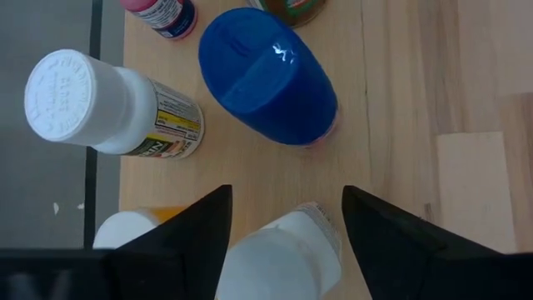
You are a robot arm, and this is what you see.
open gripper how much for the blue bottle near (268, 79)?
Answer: 1.5in
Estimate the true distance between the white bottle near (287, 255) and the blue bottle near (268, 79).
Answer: 2.5in
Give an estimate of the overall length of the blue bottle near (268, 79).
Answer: 2.5in
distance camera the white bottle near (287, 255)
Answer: 3.9in
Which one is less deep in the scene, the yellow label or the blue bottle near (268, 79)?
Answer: the blue bottle
